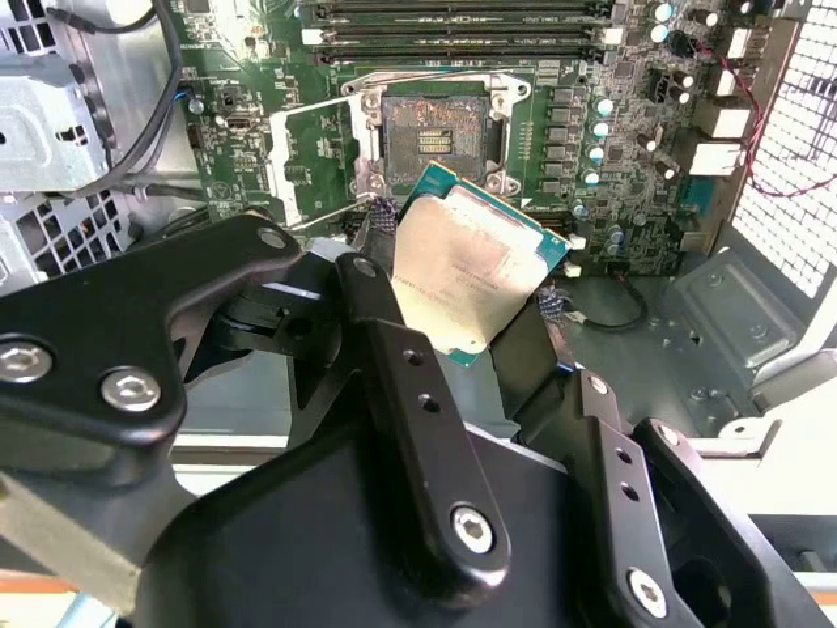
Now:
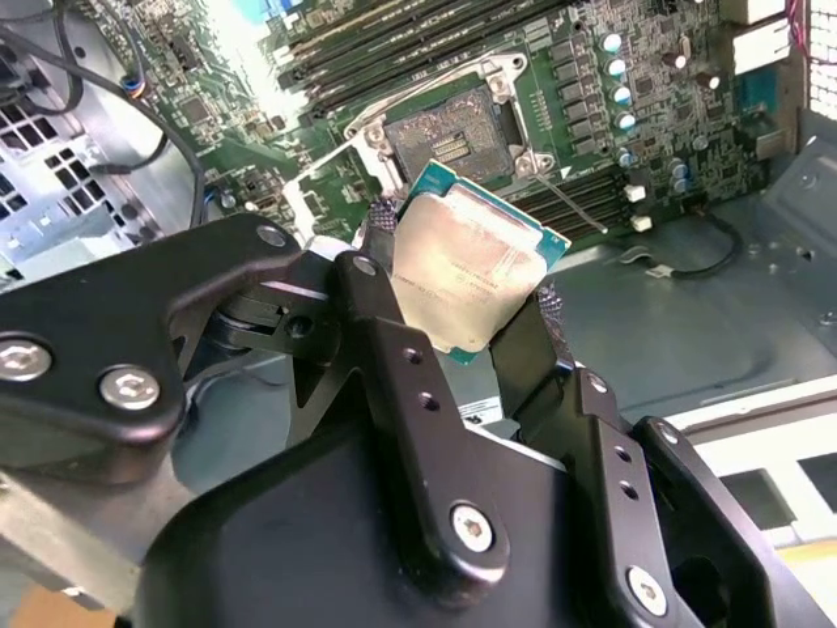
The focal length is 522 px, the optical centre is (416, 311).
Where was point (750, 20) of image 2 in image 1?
[714, 134]
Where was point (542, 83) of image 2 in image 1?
[535, 116]
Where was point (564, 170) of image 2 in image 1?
[524, 200]
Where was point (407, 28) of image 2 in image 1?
[439, 15]
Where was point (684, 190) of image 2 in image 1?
[614, 254]
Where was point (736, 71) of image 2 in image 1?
[691, 171]
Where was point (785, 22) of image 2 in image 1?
[737, 147]
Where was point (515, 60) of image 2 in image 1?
[521, 87]
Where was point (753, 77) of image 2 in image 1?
[698, 182]
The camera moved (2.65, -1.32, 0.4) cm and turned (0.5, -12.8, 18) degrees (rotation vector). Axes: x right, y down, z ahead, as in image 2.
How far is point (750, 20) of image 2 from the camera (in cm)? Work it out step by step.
In image 1: (714, 134)
Lens distortion: small
Without the rotation = (714, 134) rotated by (-0.5, 12.8, -18) degrees = (804, -5)
Shift in x = 804 − 750 = 54 px
Pixels from centre = 804 − 416 = 388 px
Depth = (focal length × move right − pixels from centre × move ahead) / shift = (522 × 2.65 − 388 × 0.4) / 54 = (1383.3 − 155.2) / 54 = 1228.1 / 54 = 22.7 cm
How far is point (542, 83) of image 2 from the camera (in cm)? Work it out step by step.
In image 1: (535, 116)
Lens distortion: small
Without the rotation = (535, 116) rotated by (-0.5, 12.8, -18) degrees = (591, 61)
Shift in x = 591 − 542 = 49 px
Pixels from centre = 591 − 416 = 175 px
Depth = (focal length × move right − pixels from centre × move ahead) / shift = (522 × 2.65 − 175 × 0.4) / 49 = (1383.3 − 70) / 49 = 1313.3 / 49 = 26.8 cm
